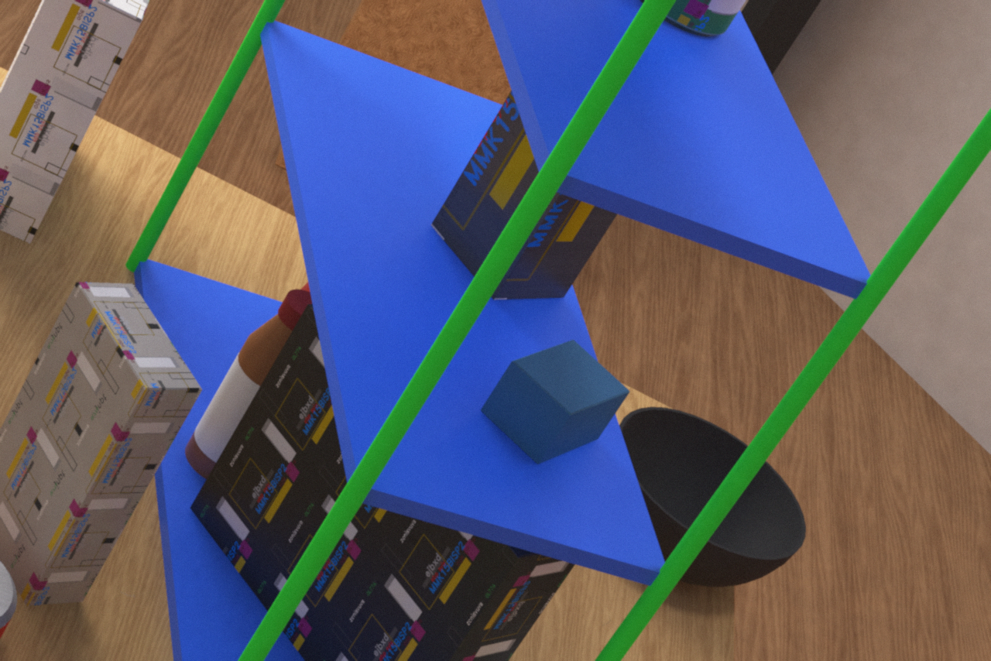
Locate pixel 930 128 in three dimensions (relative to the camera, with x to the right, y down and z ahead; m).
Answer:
(0.758, -0.352, 4.347)

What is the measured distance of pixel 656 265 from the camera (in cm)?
426.3

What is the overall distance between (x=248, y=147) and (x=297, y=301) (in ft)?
7.76

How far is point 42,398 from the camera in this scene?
142.3 centimetres

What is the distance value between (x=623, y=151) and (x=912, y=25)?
10.523ft

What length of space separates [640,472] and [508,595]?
17.86 inches

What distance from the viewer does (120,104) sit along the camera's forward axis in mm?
3790

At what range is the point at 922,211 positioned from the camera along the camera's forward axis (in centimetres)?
124.1

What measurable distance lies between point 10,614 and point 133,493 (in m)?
0.10

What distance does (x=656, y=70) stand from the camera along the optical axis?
1349mm

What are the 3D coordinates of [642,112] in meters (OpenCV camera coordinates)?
(0.076, -0.113, 1.295)

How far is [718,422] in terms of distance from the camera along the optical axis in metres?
3.94

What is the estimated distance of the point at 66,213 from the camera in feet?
5.83

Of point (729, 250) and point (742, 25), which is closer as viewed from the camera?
point (729, 250)

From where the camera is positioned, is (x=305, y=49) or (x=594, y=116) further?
(x=305, y=49)

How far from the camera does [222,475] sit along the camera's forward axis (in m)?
1.54

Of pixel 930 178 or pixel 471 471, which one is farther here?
pixel 930 178
